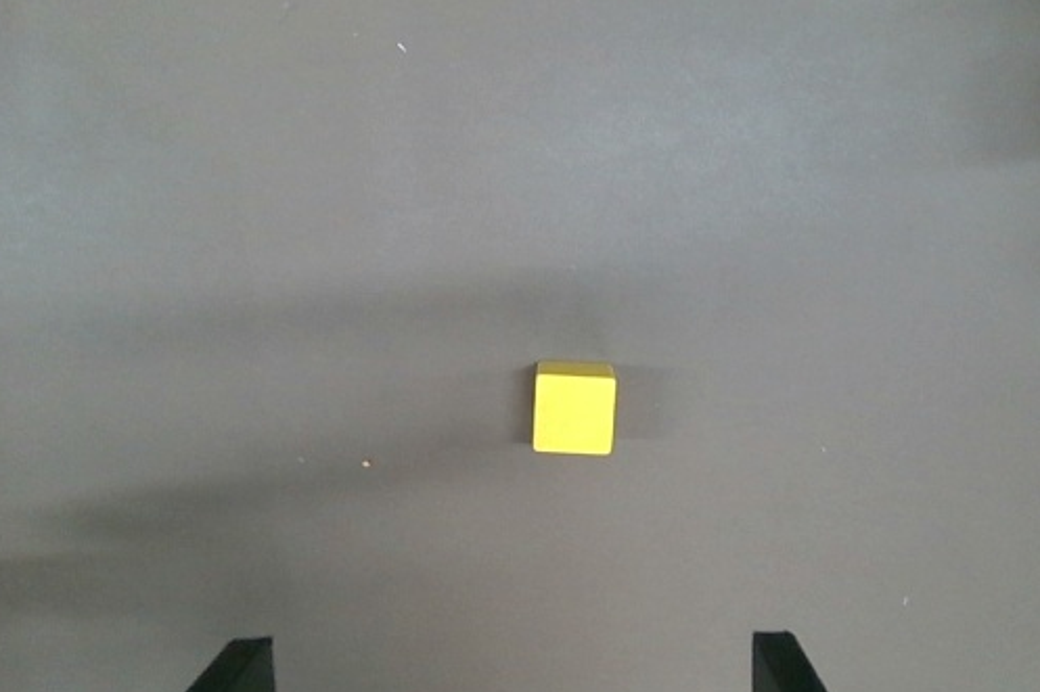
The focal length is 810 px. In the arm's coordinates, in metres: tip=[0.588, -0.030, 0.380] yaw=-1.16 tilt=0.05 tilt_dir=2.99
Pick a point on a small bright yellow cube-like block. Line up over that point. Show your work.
Small bright yellow cube-like block: pixel (574, 391)
Spot straight below the gripper: (561, 354)
Gap right in the picture ≈ 0.008 m
Gap up in the picture ≈ -0.017 m
Picture right, in the arm's axes = (cos(yaw), sin(yaw)) = (cos(-1.16), sin(-1.16)) = (0.399, -0.917)
Picture up, in the arm's axes = (-sin(yaw), cos(yaw)) = (0.917, 0.399)
Move = gap right × picture right + gap up × picture up = 0.008 × (0.399, -0.917) + (-0.017) × (0.917, 0.399) = (-0.012, -0.014) m
New position = tip + move = (0.588, -0.030) + (-0.012, -0.014) = (0.576, -0.044) m
Length of the move = √((-0.012)² + (-0.014)²) = 0.018 m
Lined up before moving (within 0.02 m)? 0.018 < 0.02, so yes
